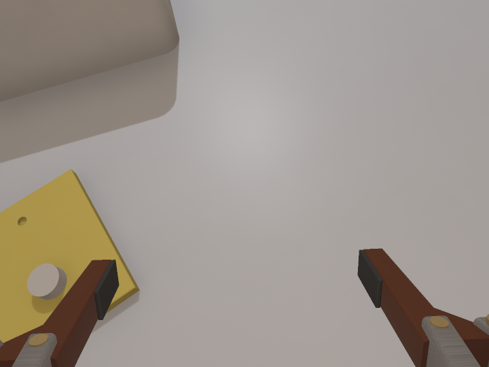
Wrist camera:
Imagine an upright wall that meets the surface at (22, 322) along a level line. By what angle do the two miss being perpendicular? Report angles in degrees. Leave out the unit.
0

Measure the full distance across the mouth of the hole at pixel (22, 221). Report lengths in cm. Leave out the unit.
0.7

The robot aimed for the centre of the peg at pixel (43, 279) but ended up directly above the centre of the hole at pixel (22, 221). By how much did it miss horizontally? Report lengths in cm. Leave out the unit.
5.8

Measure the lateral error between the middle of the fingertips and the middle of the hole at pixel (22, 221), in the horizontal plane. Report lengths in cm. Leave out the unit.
19.2

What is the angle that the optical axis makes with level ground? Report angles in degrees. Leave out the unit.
63

